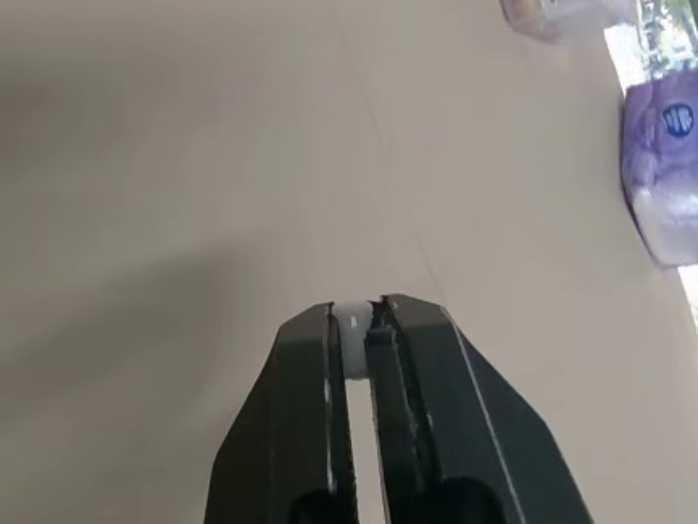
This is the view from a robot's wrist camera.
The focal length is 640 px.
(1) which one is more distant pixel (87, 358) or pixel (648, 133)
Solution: pixel (648, 133)
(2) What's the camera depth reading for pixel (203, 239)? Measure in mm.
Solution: 131 millimeters
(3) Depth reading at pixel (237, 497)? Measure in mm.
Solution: 63 millimeters
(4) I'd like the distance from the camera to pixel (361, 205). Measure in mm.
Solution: 192 millimeters
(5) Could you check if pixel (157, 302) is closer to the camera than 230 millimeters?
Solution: yes
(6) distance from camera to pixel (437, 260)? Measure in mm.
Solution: 227 millimeters
